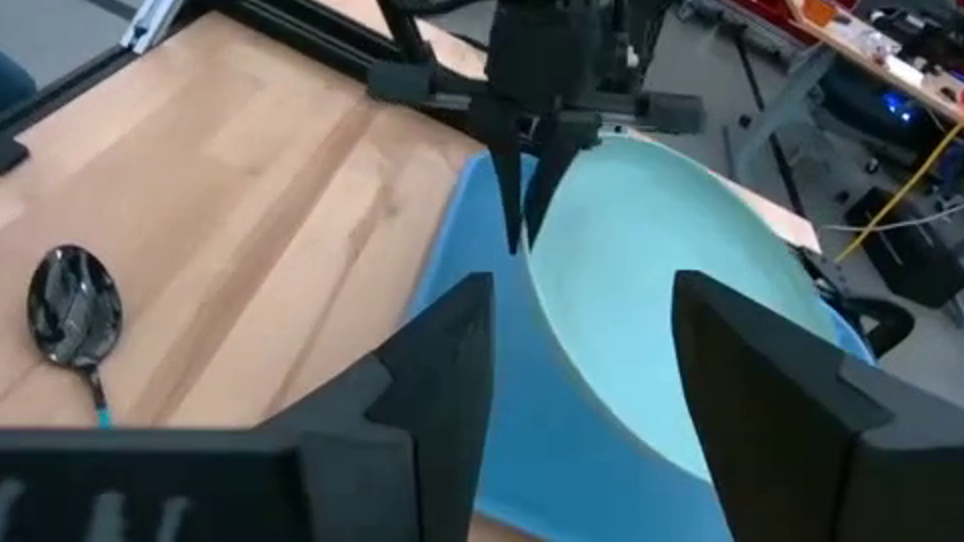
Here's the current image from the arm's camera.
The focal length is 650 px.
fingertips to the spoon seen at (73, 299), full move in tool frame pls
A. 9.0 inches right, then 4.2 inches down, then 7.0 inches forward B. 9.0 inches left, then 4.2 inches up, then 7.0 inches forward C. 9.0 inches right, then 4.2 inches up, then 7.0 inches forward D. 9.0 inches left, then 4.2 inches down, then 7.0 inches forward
D.
